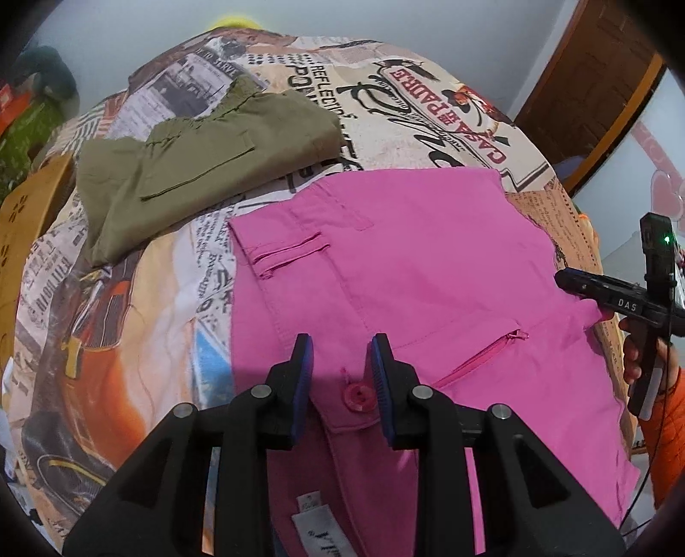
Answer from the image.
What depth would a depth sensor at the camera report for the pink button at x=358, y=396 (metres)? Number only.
0.108
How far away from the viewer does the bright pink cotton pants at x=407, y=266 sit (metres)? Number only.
0.159
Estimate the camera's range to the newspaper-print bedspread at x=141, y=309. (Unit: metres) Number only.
0.162
